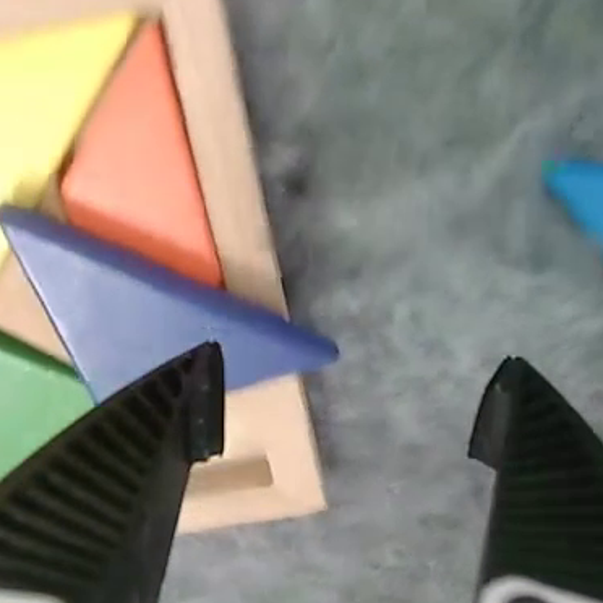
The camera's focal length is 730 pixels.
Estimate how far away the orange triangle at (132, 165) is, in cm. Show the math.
Actual size: about 2.5 cm
Opposite edges: (59, 183), (190, 152)
Size in the image = sqrt((190 - 59)^2 + (183 - 152)^2) = 135 px
Depth = focal length * actual size / size in the image = 730 * 2.5 / 135 = 13.5 cm
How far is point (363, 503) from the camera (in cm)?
17.6
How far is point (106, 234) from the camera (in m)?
0.138
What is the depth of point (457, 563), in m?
0.182
